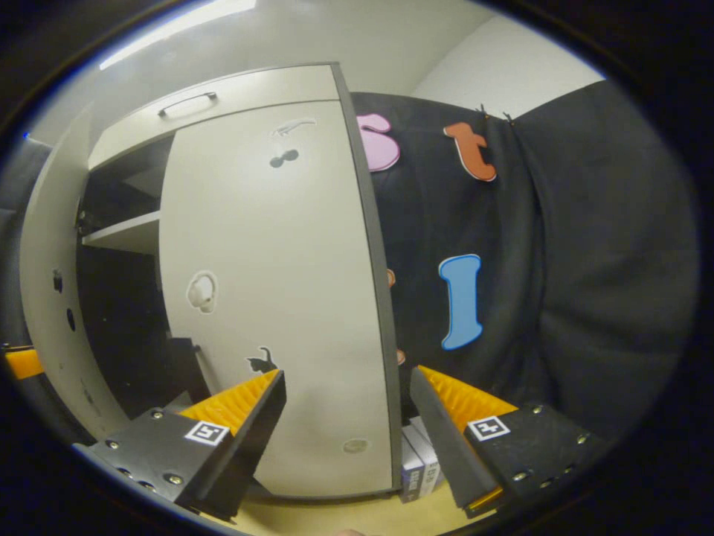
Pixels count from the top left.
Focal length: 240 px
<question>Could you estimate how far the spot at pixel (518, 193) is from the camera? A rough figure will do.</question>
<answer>0.65 m</answer>
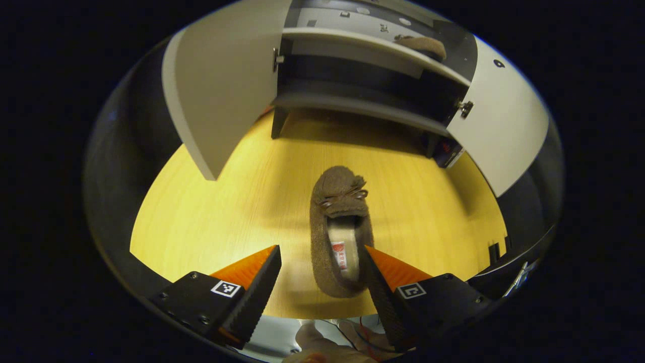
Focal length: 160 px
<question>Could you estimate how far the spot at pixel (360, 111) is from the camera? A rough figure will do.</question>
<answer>0.33 m</answer>
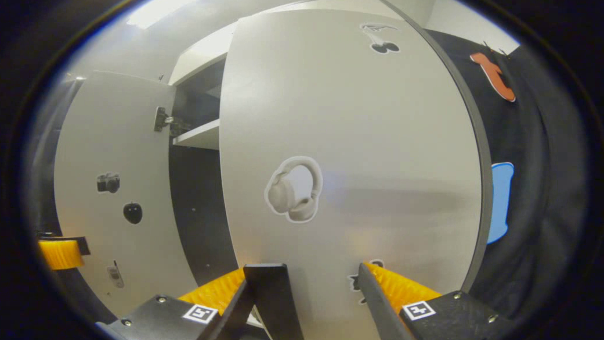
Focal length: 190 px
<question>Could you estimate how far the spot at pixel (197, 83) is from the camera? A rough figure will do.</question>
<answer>0.34 m</answer>
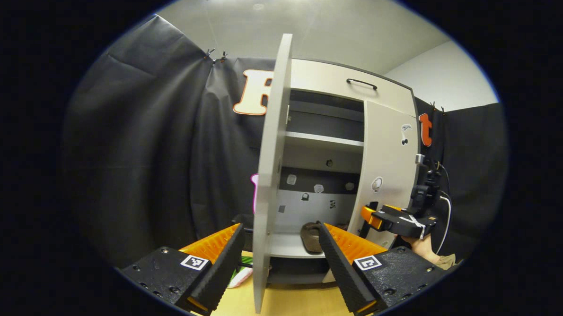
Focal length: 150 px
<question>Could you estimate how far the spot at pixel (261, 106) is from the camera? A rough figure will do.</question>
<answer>0.76 m</answer>
